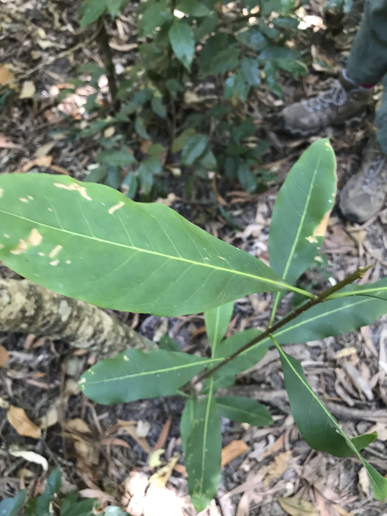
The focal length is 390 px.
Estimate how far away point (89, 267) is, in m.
0.315
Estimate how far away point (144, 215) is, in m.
0.331
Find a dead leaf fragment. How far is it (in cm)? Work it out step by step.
Location: (29, 456)
Edge pixels: (8, 448), (48, 464)
Size in the image = √((48 - 8)² + (464 - 448)²) = 43 px
True size ≈ 7.5 cm
Distance from the camera = focal length · true size / size in the image = 390 · 7.5 / 43 = 68.0 cm
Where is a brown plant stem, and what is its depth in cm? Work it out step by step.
Location: (286, 321)
Edge pixels: (193, 383), (371, 265)
Size in the image = √((371 - 193)² + (383 - 265)²) = 214 px
True size ≈ 22.5 cm
Distance from the camera = focal length · true size / size in the image = 390 · 22.5 / 214 = 41.0 cm
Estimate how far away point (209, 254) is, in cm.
34.7
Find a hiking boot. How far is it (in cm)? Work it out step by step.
Location: (325, 108)
Edge pixels: (282, 127), (370, 89)
Size in the image = √((370 - 282)² + (127 - 89)²) = 96 px
True size ≈ 24.6 cm
Distance from the camera = focal length · true size / size in the image = 390 · 24.6 / 96 = 99.9 cm
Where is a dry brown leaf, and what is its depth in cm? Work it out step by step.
Location: (81, 442)
Edge pixels: (72, 419), (93, 464)
Size in the image = √((93 - 72)² + (464 - 419)²) = 50 px
True size ≈ 9.0 cm
Distance from the camera = focal length · true size / size in the image = 390 · 9.0 / 50 = 70.2 cm
